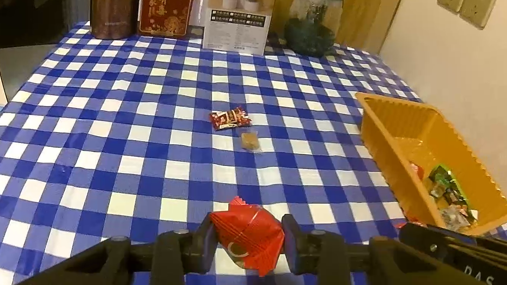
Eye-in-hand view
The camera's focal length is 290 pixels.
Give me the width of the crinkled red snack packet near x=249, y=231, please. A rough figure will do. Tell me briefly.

Probably around 36 mm.

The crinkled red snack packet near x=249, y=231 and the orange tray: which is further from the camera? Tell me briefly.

The orange tray.

